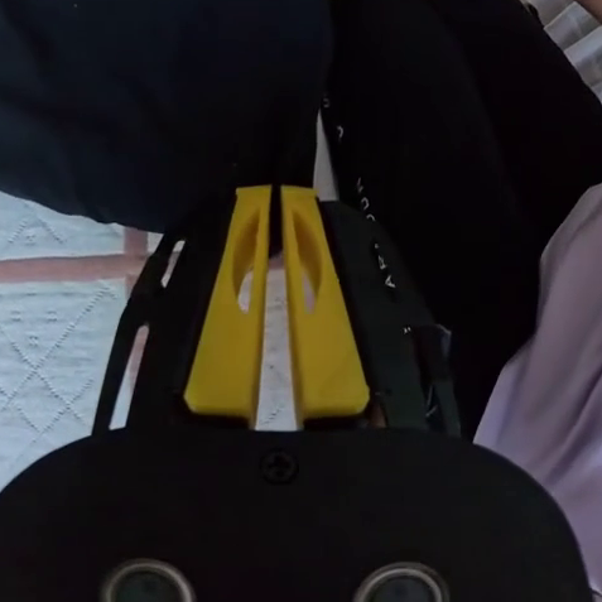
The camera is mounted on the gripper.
How far is point (x=354, y=19) from point (x=8, y=284)?
A: 0.314m B: 0.508m
A
Check whether point (x=501, y=409) lies at a greater depth than point (x=3, y=253).
A: Yes B: No
A
What's the range from the camera to point (x=8, y=284)?
A: 0.570m B: 0.150m C: 0.366m D: 0.234m
B
Tell me how far it is between point (x=3, y=253) and point (x=82, y=377).
A: 0.080m B: 0.055m
A
How far away does point (x=80, y=258) sit from the point where this was shot?
A: 0.087m B: 0.160m
B
Point (x=211, y=357) closer than 0.2m to the lens?
A: No B: Yes
B
